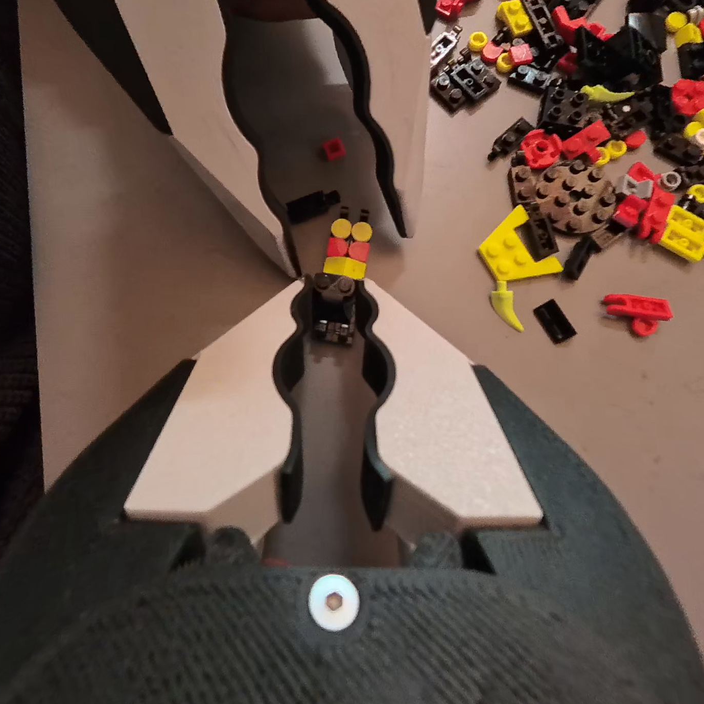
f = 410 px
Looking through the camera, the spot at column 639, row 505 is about 6.2 inches away.
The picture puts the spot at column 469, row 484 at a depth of 2.8 inches.
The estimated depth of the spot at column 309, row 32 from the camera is 6.9 inches.
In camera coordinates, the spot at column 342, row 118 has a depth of 6.8 inches.
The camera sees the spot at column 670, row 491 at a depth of 6.3 inches.
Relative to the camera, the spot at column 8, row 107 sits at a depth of 6.4 inches.
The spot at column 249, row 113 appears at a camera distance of 6.7 inches.
